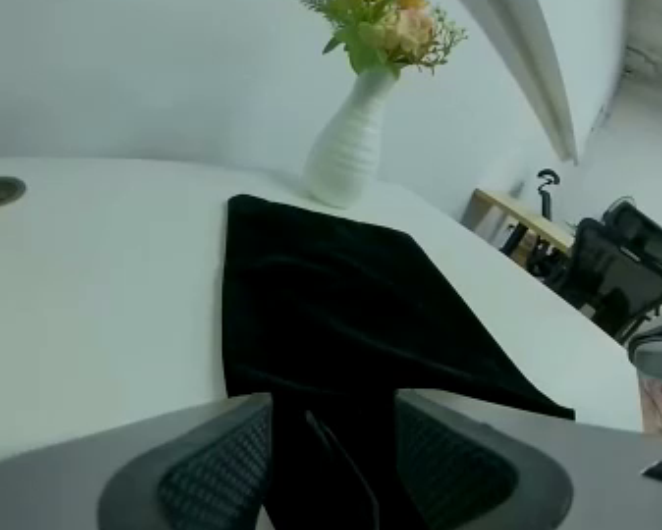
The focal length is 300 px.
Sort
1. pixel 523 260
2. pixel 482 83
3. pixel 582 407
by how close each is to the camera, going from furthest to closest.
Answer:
pixel 523 260
pixel 482 83
pixel 582 407

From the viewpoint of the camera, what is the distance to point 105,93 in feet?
1.183

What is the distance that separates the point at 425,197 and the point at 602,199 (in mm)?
3910

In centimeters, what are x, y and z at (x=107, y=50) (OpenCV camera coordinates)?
(-34.2, -32.2, 32.2)

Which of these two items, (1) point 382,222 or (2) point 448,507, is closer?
(2) point 448,507

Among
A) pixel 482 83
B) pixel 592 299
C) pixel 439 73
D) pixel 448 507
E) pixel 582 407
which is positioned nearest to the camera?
pixel 448 507

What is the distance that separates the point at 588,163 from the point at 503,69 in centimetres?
367.3

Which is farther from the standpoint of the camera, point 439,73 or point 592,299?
point 592,299

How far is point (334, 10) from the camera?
27.1 centimetres

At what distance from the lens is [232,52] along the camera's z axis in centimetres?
44.6

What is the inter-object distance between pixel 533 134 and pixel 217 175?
2.231m

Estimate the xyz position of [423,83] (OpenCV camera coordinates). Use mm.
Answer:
(283, -553, 793)

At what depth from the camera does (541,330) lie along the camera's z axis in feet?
1.079

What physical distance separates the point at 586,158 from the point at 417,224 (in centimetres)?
464.3

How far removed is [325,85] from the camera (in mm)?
606

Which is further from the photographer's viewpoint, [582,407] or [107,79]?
[107,79]

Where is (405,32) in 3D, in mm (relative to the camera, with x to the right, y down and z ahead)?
(85, -263, 275)

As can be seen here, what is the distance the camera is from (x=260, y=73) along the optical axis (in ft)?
1.651

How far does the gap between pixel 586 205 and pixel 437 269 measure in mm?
4648

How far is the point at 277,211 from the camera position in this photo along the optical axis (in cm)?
32.2

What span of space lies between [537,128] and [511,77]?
34.61 inches

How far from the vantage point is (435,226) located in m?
0.510

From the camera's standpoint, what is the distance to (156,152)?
0.477 m
